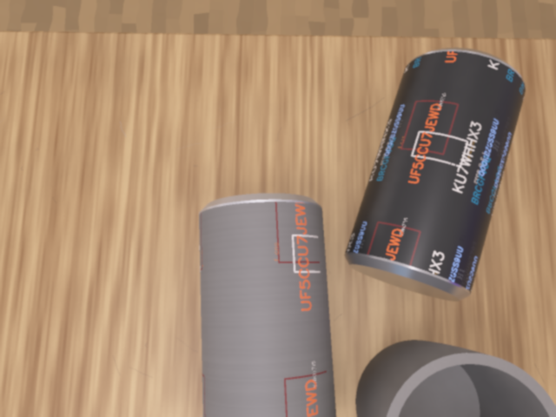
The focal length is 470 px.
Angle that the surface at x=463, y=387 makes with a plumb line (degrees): 90
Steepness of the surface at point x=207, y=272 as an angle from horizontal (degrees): 57
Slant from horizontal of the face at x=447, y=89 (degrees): 23
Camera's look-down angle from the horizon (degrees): 80
